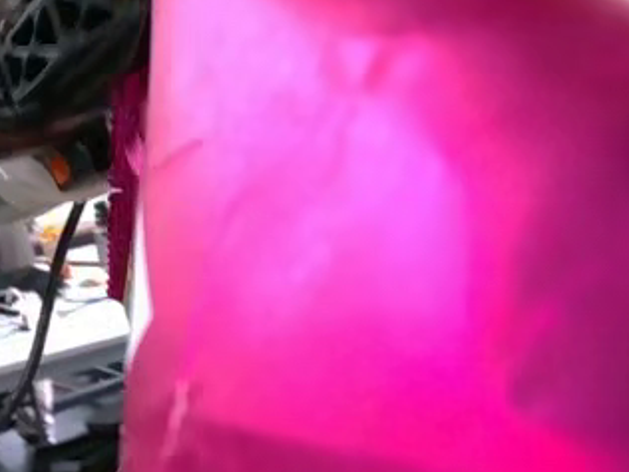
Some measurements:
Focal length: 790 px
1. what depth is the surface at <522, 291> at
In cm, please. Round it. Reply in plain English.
Along the camera's viewing axis, the surface at <522, 291> is 10 cm out.
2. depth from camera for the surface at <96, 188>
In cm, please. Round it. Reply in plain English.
The estimated depth of the surface at <96, 188> from the camera is 27 cm.
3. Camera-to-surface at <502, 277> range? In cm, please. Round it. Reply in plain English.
In this image, the depth of the surface at <502, 277> is roughly 10 cm.
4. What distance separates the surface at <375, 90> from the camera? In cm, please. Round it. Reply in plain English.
In this image, the depth of the surface at <375, 90> is roughly 11 cm.
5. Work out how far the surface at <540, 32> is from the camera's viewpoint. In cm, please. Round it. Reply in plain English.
The range from the camera to the surface at <540, 32> is 11 cm.
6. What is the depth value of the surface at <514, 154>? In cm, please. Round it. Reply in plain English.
The range from the camera to the surface at <514, 154> is 11 cm.
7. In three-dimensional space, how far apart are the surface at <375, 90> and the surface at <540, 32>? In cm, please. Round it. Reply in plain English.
distance from the surface at <375, 90> to the surface at <540, 32> is roughly 2 cm
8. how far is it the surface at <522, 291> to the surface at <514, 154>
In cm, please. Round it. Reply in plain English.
The 3D distance between the surface at <522, 291> and the surface at <514, 154> comes to 2 cm.
